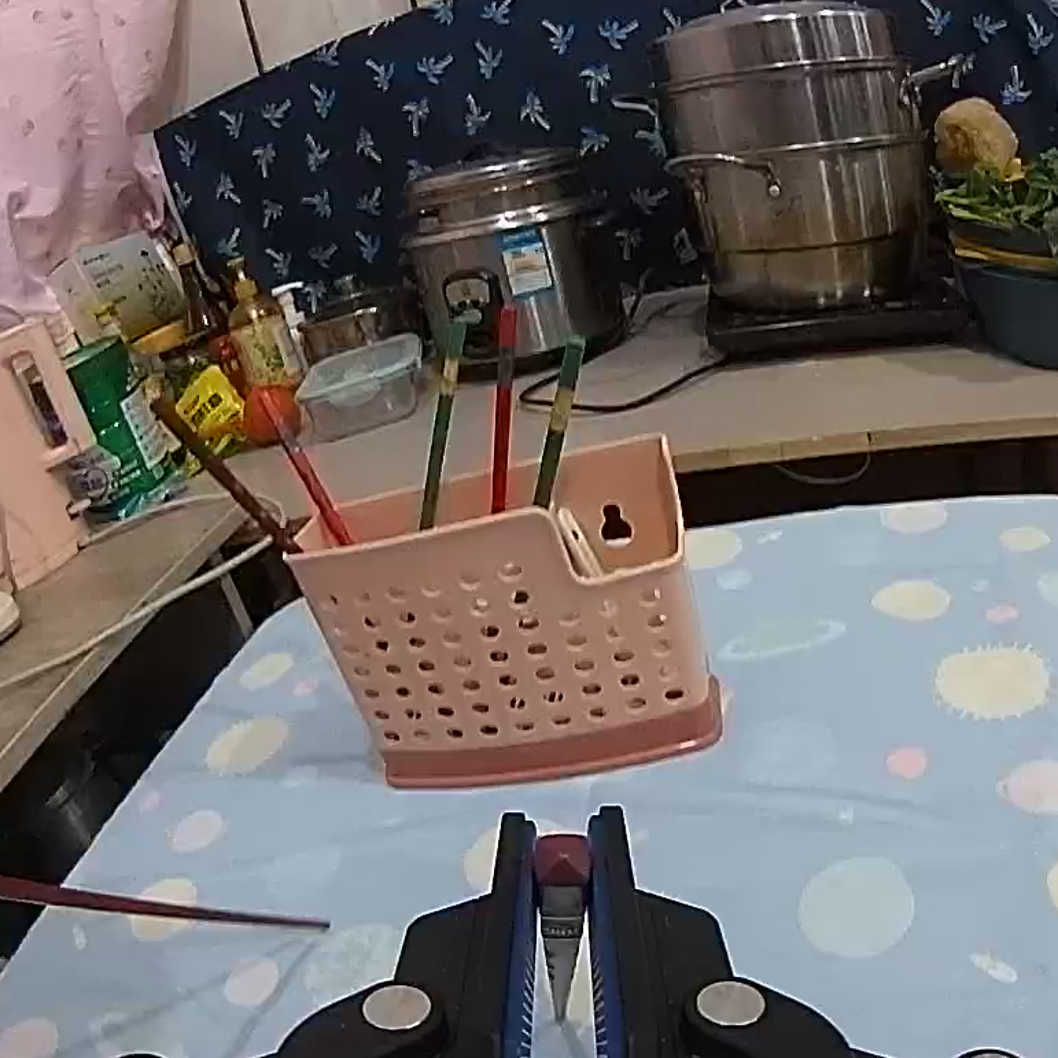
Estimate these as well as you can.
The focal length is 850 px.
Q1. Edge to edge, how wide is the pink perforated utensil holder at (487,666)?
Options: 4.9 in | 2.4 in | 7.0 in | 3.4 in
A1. 7.0 in

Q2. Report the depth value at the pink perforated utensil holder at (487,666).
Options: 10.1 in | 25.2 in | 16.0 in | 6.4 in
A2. 16.0 in

